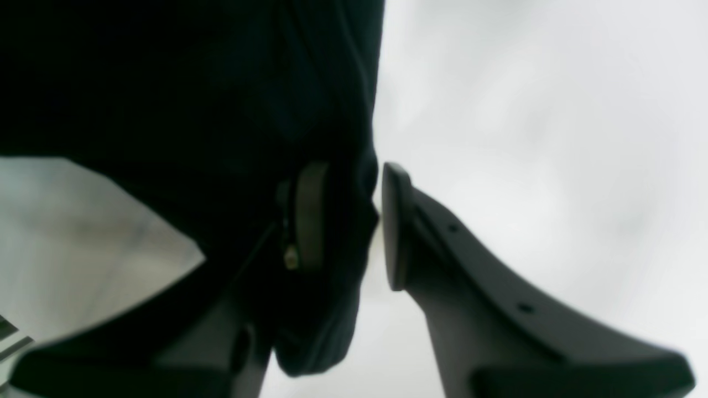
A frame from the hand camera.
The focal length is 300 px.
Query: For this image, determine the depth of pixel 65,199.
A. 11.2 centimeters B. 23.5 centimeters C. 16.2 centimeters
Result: C
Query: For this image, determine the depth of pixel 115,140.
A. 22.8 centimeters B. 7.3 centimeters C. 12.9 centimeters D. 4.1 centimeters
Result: C
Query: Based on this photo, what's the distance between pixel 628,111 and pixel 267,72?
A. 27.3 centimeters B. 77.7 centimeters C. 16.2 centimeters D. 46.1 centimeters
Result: C
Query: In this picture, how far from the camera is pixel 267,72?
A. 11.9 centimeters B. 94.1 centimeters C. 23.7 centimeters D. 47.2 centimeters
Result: A
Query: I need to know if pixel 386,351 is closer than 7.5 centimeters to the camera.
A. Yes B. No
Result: B
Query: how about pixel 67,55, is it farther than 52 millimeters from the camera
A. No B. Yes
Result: B
